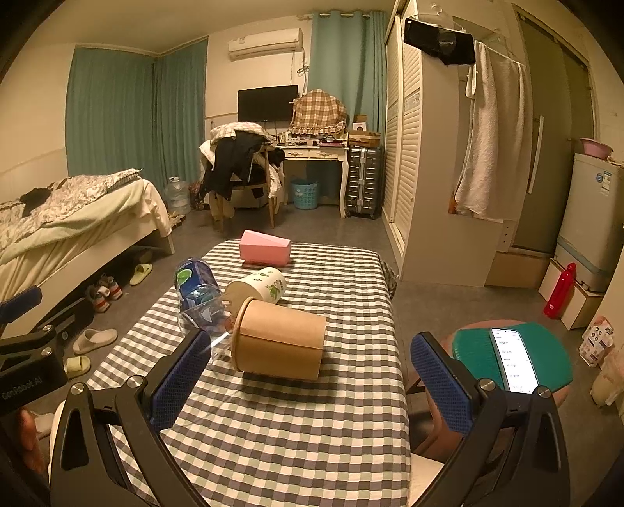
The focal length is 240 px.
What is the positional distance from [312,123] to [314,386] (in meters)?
2.47

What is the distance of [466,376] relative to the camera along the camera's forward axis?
0.216ft

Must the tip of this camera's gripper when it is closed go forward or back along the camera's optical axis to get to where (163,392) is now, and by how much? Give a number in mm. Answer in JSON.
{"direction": "back", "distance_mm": 68}

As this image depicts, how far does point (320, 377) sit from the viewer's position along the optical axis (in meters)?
0.25

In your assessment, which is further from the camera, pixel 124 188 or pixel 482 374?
pixel 124 188

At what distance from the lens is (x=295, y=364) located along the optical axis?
0.695 ft

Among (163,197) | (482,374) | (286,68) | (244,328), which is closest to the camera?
(244,328)

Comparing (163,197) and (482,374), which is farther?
(163,197)

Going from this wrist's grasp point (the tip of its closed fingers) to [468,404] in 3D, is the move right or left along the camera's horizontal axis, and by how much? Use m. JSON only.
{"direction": "right", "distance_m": 0.049}

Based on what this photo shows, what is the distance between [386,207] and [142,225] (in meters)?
2.01

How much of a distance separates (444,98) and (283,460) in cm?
134.2

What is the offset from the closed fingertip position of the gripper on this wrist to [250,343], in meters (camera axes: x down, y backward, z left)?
(0.039, -0.080, 0.058)

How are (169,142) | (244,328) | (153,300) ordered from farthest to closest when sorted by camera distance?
(169,142), (153,300), (244,328)

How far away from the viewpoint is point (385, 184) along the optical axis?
7.380 feet

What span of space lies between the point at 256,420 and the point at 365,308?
0.23 meters

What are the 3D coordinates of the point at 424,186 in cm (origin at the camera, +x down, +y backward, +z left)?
(-37.3, -105.8, -55.6)

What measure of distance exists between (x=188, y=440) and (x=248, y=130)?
1.80m

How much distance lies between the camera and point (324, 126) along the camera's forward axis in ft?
7.09

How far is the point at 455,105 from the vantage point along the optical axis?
0.82m

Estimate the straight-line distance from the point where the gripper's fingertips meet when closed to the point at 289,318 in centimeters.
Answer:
10.6

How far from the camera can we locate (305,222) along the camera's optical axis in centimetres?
219.3

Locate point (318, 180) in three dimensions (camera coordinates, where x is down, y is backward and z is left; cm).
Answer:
(-88.5, -252.0, -6.6)

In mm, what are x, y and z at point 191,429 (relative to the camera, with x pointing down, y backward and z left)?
(167, -175, 120)

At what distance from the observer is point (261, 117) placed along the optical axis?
2.32 meters

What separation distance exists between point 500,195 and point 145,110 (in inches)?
158.60

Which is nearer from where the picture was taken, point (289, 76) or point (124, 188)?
point (124, 188)

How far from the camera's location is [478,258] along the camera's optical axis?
46.00 inches
